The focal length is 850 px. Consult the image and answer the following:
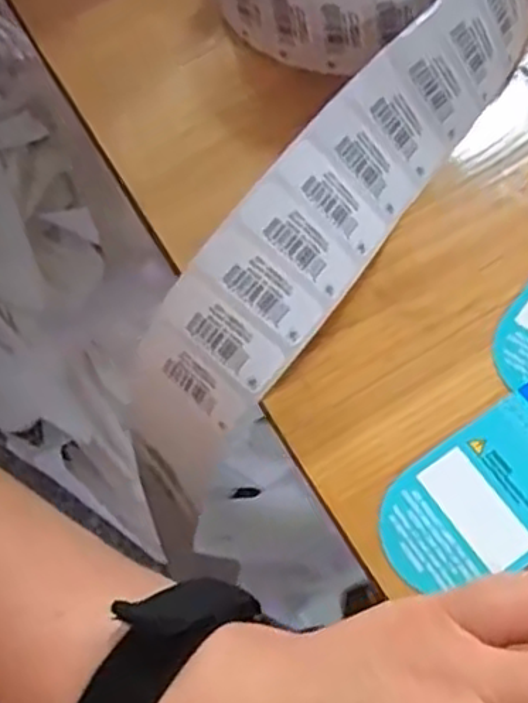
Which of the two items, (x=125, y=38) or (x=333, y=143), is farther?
(x=125, y=38)

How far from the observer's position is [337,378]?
29.6cm

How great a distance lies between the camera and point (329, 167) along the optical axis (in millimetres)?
307

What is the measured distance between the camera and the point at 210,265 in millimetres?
297

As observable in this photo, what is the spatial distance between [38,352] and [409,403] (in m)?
1.017

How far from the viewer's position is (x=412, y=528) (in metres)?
0.268

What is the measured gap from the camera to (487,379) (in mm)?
286

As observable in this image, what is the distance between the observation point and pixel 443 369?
291 mm

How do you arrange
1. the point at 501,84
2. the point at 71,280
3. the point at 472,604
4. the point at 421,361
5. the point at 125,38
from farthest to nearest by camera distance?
the point at 71,280 > the point at 125,38 > the point at 501,84 > the point at 421,361 > the point at 472,604

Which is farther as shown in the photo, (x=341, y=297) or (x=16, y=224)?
(x=16, y=224)

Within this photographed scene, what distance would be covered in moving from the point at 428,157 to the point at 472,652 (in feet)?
0.617

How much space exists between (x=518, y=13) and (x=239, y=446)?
704 millimetres

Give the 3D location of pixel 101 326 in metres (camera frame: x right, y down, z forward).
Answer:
(-0.218, -0.034, 1.189)

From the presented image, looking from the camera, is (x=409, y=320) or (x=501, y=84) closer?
(x=409, y=320)

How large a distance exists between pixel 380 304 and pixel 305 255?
33 millimetres

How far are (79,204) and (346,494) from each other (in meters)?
1.012

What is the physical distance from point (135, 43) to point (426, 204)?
0.187 m

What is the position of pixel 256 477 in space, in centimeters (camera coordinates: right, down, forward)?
(-0.7, 14.7, 100.0)

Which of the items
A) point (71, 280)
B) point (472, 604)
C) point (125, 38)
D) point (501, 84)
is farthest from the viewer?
point (71, 280)

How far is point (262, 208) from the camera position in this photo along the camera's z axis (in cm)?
29.5

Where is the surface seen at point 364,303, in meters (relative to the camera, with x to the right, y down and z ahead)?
(0.037, -0.017, 0.307)

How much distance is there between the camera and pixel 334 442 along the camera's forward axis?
28.4cm

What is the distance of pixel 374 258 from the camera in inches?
12.33
